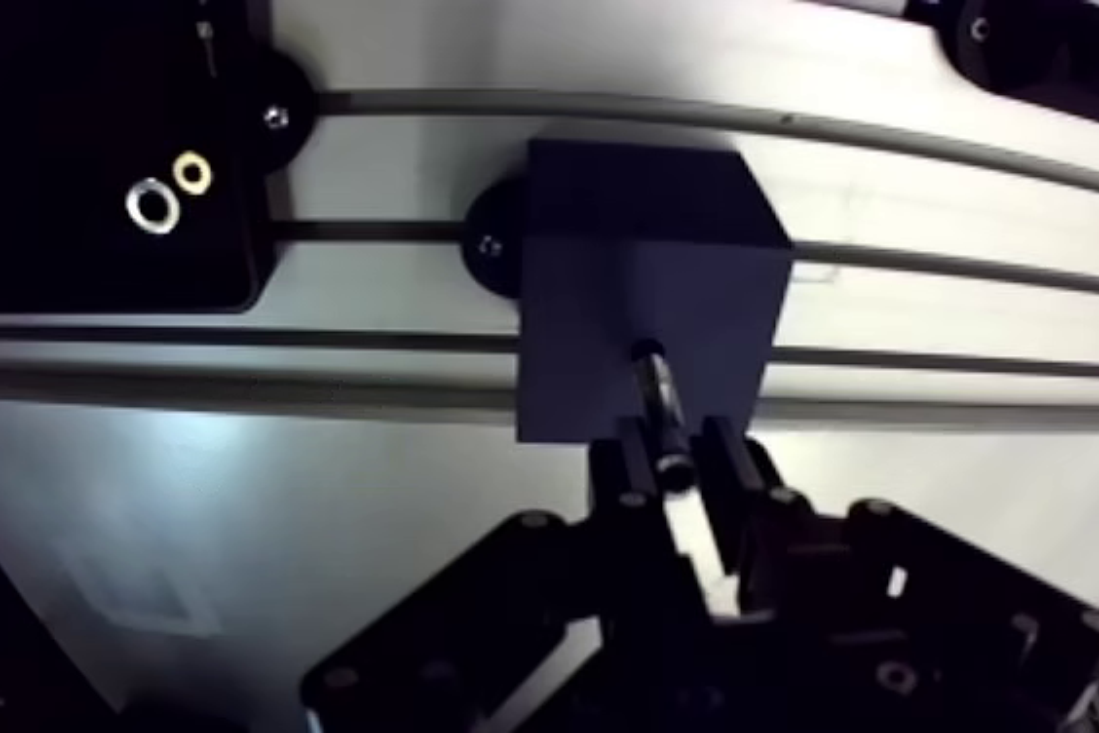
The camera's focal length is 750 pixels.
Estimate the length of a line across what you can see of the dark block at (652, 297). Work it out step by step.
Real span ≈ 7.3 cm
Edge pixels: (523, 290), (780, 305)
Span in pixels = √((780 - 523)² + (305 - 290)²) = 257 px
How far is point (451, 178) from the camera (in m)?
0.255
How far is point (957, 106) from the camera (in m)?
0.230
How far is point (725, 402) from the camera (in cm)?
22.4
